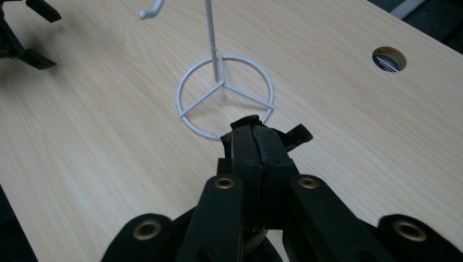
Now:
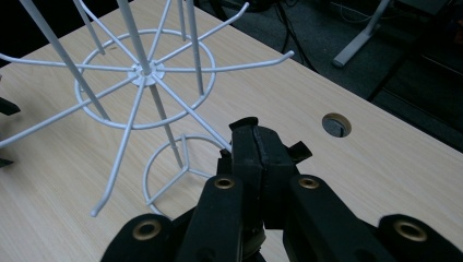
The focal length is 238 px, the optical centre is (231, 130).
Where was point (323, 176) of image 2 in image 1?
[367, 108]
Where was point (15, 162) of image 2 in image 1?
[58, 65]
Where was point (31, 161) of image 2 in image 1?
[72, 68]
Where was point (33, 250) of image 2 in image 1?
[75, 144]
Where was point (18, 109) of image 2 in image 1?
[59, 16]
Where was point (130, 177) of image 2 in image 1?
[164, 91]
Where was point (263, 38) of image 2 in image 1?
out of view
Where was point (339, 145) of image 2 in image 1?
[389, 80]
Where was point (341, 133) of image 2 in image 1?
[391, 71]
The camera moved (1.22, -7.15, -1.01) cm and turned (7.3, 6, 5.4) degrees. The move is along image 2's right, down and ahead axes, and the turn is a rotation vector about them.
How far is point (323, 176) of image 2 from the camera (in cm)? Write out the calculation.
Same point in image 1: (367, 108)
Lens distortion: small
Corrected for the turn = (367, 108) rotated by (-7.3, -6, -5.4) degrees = (334, 128)
Shift in y = 128 - 176 = -48 px
Pixels from centre = 128 - 130 = -2 px
Depth = (focal length * move down - pixels from centre * move ahead) / shift = (238 * (-7.15) - (-2) * (-1.01)) / (-48) = (-1701.7 - 2.02) / (-48) = -1703.72 / (-48) = 35.5 cm
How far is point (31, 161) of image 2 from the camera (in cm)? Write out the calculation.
Same point in image 1: (72, 68)
Lens distortion: small
Corrected for the turn = (72, 68) rotated by (-7.3, -6, -5.4) degrees = (33, 113)
Shift in y = 113 - 161 = -48 px
Pixels from centre = 113 - 130 = -17 px
Depth = (focal length * move down - pixels from centre * move ahead) / shift = (238 * (-7.15) - (-17) * (-1.01)) / (-48) = (-1701.7 - 17.17) / (-48) = -1718.87 / (-48) = 35.8 cm
